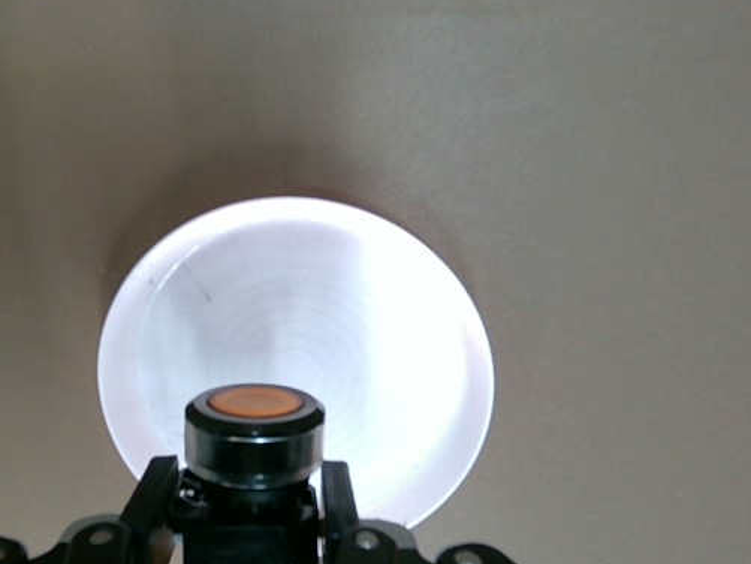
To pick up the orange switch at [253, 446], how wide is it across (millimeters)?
35mm

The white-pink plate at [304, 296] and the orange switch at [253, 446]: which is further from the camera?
the white-pink plate

